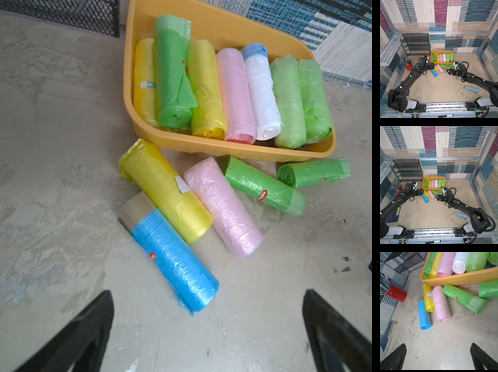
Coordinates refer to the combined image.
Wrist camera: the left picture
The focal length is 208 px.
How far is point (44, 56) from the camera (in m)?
0.30
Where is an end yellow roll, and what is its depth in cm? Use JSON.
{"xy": [143, 79], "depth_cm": 28.5}
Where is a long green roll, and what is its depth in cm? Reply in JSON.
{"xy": [262, 186], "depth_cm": 31.4}
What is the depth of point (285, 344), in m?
0.29
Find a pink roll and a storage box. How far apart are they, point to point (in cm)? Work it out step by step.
Pink roll: at (224, 206), depth ≈ 27.6 cm
Storage box: at (230, 151), depth ≈ 28.9 cm
Offset across the image ≈ 7.1 cm
Depth offset = 28.9 - 27.6 = 1.3 cm
Straight-line distance = √(offset across the image² + depth offset²) = √(7.1² + 1.3²) = 7.2 cm
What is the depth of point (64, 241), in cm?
23.9
